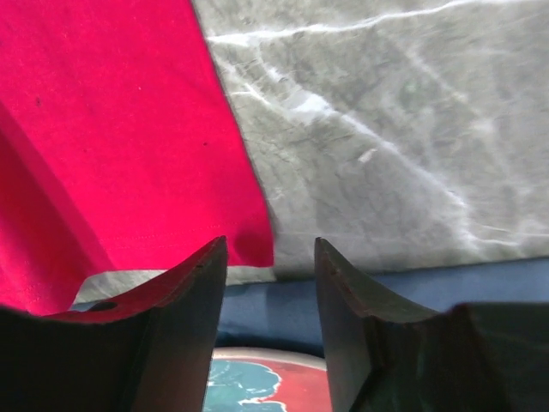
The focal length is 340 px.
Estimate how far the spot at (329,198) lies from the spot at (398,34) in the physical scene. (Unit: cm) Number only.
6.9

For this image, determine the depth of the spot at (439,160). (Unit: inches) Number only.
5.3

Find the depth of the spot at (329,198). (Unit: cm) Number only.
15.0

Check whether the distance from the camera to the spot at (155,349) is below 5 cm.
no

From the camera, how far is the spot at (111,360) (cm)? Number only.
5.4

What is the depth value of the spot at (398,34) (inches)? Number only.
4.5

